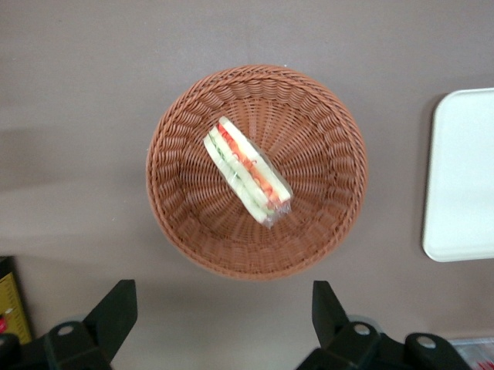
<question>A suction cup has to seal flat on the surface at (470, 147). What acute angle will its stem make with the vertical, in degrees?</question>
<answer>0</answer>
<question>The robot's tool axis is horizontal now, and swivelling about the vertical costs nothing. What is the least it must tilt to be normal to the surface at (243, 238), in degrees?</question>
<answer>90</answer>
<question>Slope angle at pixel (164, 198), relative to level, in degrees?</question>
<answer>64</answer>
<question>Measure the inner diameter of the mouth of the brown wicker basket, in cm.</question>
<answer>27.3</answer>
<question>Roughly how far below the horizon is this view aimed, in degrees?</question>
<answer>76</answer>
